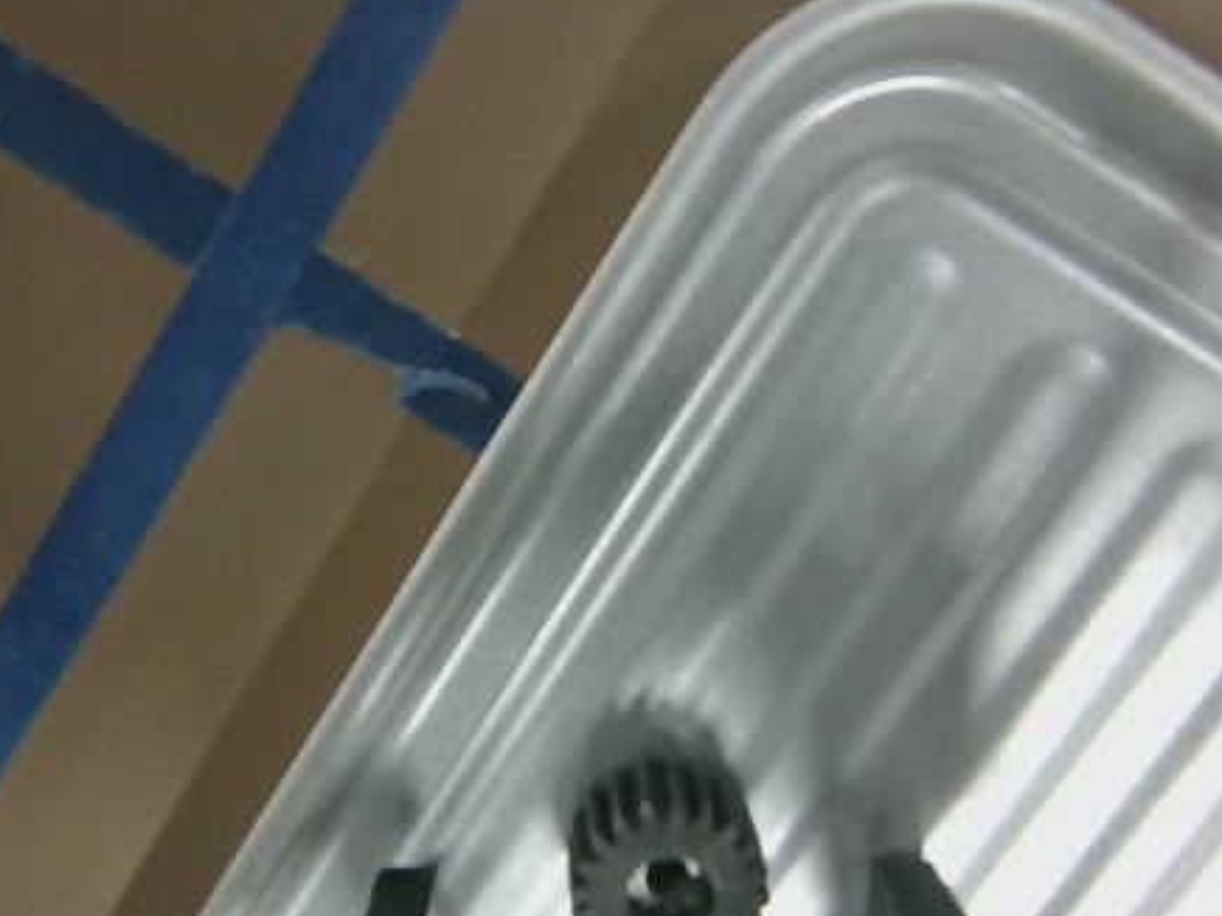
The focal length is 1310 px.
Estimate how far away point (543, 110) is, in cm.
13.9
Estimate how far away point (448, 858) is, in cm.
15.5
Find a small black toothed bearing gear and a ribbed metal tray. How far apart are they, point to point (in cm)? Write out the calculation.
Small black toothed bearing gear: pixel (667, 858), depth ≈ 14.2 cm
Ribbed metal tray: pixel (979, 442), depth ≈ 14.4 cm
Offset across the image ≈ 5.7 cm
Depth offset = 14.4 − 14.2 = 0.2 cm
Distance = √(offset across the image² + depth offset²) = √(5.7² + 0.2²) = 5.7 cm
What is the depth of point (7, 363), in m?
0.145
